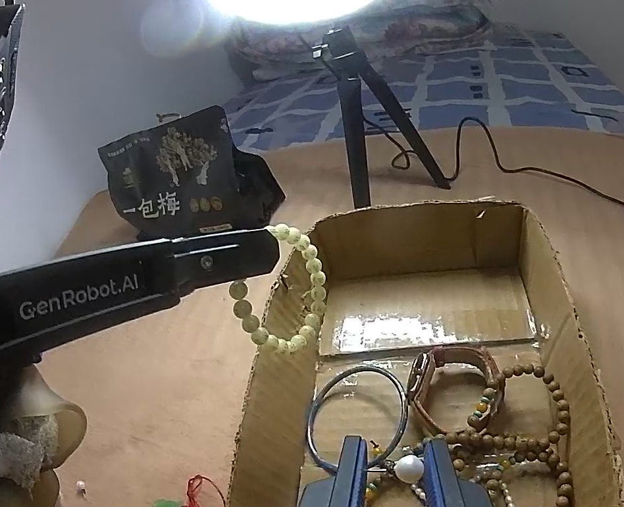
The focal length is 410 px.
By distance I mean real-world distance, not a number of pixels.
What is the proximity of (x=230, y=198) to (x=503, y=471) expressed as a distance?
363 mm

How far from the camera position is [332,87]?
34.77 inches

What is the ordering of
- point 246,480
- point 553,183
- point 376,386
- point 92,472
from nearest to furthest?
1. point 246,480
2. point 376,386
3. point 92,472
4. point 553,183

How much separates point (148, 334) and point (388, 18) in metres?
0.991

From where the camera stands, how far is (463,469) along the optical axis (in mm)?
179

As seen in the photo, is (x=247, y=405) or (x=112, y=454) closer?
(x=247, y=405)

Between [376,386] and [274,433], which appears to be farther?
[376,386]

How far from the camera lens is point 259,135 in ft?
2.426

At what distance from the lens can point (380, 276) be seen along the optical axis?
32.6 centimetres

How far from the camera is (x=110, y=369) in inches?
14.32

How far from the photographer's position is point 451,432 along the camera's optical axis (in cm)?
20.8

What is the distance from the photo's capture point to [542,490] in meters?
0.159

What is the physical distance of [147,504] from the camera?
0.238 m

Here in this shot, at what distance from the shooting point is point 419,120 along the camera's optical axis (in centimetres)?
61.6

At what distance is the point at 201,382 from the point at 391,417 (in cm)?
16.1

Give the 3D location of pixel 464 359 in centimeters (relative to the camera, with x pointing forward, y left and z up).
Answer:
(23.1, -9.4, -6.4)

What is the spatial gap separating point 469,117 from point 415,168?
198 millimetres

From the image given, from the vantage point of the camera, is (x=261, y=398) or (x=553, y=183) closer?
(x=261, y=398)

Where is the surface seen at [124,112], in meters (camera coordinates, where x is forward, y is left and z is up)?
(0.822, 0.434, 0.337)

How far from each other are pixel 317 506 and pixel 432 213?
24.4cm

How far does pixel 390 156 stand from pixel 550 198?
0.706ft

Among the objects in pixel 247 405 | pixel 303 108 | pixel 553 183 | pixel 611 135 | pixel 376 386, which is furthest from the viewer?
pixel 303 108

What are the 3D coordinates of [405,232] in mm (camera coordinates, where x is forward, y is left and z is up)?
(302, -70, 17)
